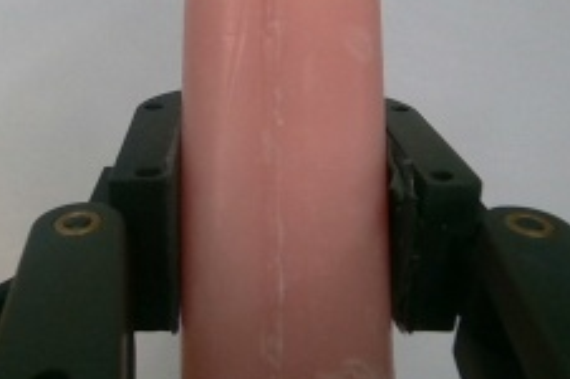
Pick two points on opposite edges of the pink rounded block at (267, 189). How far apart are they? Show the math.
Actual size ≈ 3.0 cm
Edge pixels: (182, 189), (384, 189)
Apparent size = 384 - 182 = 202 px
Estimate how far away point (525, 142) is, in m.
0.210
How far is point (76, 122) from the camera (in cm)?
21.0
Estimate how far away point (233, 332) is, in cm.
7.5
